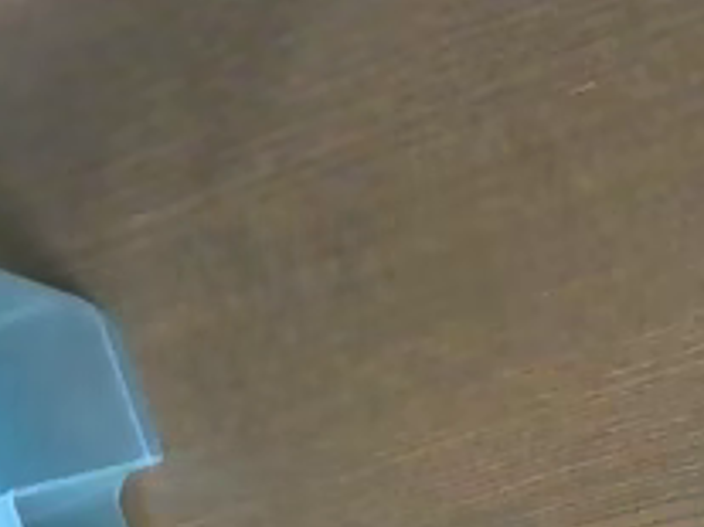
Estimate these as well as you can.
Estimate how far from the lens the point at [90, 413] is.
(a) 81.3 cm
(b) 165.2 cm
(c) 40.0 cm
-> (c)
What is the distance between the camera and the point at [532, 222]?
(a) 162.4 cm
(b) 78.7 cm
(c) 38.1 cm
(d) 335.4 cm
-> (c)
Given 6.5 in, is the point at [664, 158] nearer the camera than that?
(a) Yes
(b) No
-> (b)
